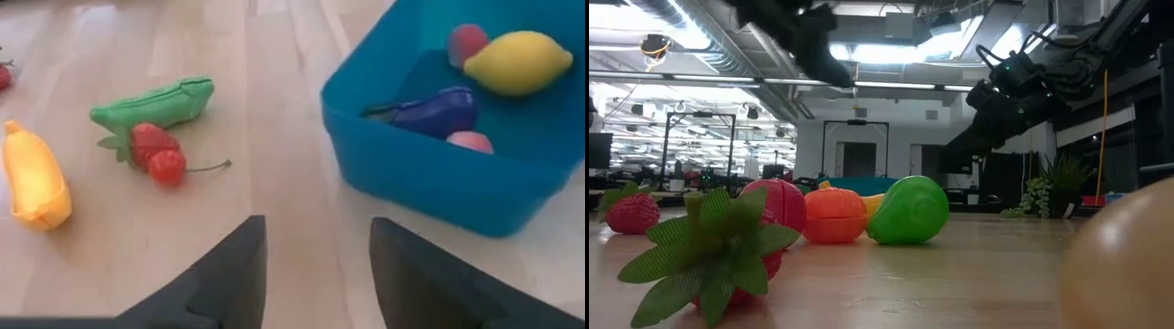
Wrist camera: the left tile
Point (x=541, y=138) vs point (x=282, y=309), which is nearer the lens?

point (x=282, y=309)

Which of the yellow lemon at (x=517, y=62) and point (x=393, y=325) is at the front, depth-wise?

point (x=393, y=325)

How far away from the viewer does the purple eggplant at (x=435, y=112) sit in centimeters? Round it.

26 centimeters

